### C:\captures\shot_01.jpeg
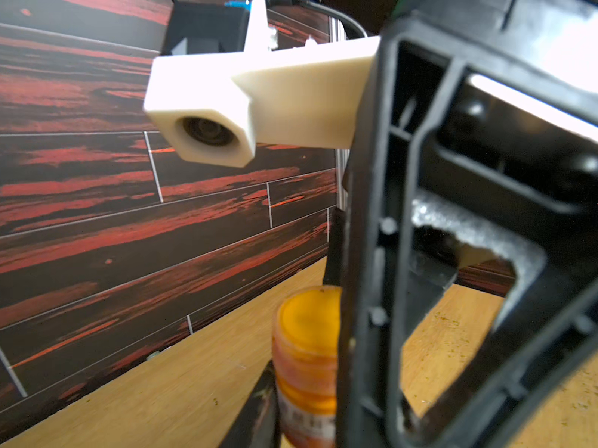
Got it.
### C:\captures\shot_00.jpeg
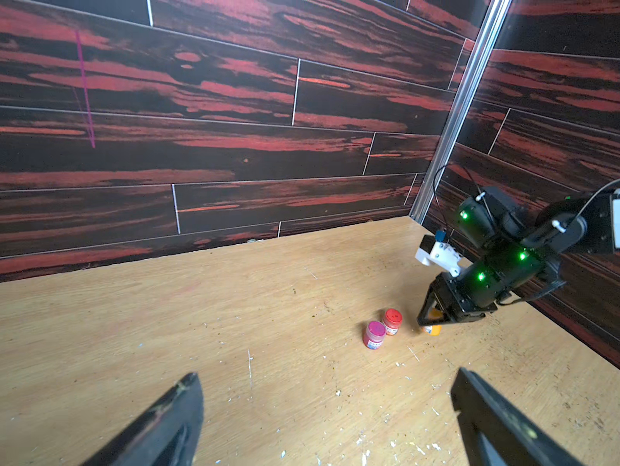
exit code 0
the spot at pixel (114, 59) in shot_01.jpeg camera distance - 38.4 centimetres
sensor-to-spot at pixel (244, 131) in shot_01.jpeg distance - 9.3 centimetres
